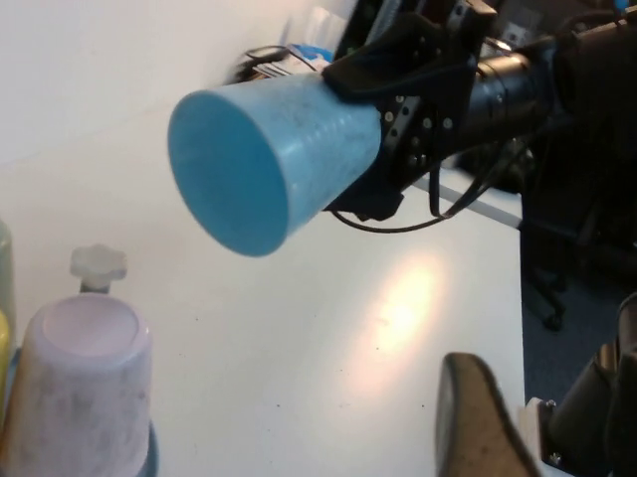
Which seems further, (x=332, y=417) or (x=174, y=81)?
(x=174, y=81)

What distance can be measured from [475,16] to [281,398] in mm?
340

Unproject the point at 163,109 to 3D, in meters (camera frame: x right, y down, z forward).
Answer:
(-0.215, -0.202, 0.861)

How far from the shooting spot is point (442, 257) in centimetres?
84.6

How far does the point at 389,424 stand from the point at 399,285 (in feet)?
0.797

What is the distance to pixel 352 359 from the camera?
590 mm

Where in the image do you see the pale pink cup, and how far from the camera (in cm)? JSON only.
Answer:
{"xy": [80, 397], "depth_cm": 29.6}

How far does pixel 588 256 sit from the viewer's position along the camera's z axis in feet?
7.623

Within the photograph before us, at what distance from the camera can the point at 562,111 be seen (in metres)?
0.352

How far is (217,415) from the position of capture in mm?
475

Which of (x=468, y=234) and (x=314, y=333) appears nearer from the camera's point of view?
(x=314, y=333)

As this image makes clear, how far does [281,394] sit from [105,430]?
0.725ft

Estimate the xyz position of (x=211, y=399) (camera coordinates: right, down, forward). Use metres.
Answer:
(-0.083, 0.119, 0.487)

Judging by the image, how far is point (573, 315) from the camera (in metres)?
2.387

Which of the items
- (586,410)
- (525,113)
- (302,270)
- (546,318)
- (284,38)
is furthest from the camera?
(546,318)

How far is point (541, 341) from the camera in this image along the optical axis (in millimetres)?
2121

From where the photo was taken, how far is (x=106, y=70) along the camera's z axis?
0.692 m

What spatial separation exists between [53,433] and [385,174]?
215mm
